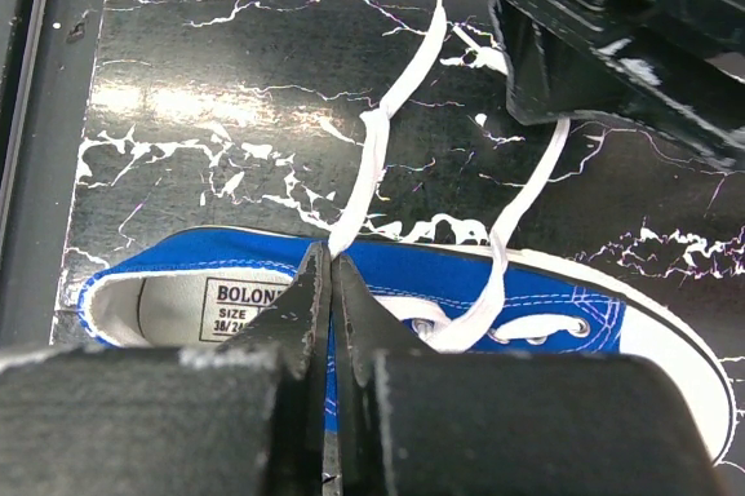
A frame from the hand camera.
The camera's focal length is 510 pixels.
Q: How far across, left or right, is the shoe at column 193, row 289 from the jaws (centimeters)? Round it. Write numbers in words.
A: Six centimetres left
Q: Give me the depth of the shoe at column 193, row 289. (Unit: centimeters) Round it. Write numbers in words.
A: Twenty-two centimetres
